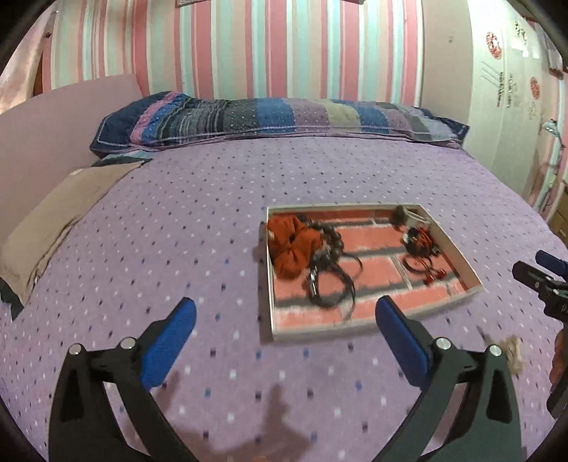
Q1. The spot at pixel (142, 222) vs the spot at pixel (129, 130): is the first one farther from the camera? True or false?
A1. False.

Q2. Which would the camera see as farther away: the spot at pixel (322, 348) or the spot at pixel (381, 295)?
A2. The spot at pixel (381, 295).

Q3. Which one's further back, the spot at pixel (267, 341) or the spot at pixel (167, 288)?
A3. The spot at pixel (167, 288).

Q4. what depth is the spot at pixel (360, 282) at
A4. Approx. 0.300 m.

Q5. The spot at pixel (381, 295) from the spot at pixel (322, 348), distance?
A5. Approx. 0.118 m.

